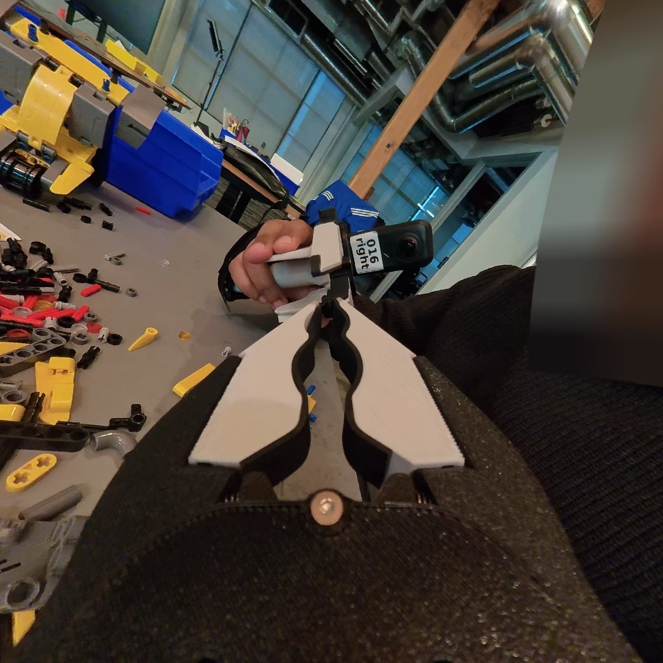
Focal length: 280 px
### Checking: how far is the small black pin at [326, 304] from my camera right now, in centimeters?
13.7 centimeters

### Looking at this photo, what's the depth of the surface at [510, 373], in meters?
0.267 meters

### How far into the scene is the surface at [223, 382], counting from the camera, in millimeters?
85 millimeters

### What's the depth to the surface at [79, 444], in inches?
4.9 inches

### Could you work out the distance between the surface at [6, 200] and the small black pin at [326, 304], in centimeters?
29.1 centimeters

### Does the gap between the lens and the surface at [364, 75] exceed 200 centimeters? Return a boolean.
true

